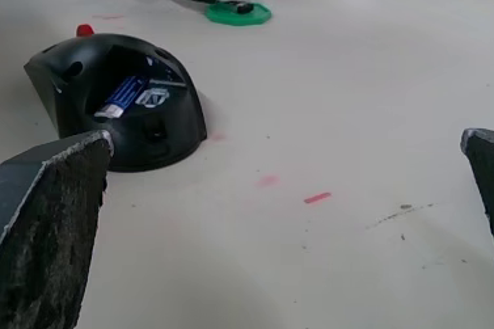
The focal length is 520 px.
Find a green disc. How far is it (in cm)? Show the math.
Position in the image: (236, 13)
Edge pixels: (206, 13), (270, 13)
Apparent span = 270 - 206 = 64 px
True span: about 4.5 cm
Distance from the camera = focal length * true span / apparent span = 520 * 4.5 / 64 = 36.6 cm
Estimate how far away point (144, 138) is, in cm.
19.6
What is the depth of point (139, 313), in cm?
13.2
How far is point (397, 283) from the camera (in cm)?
14.8
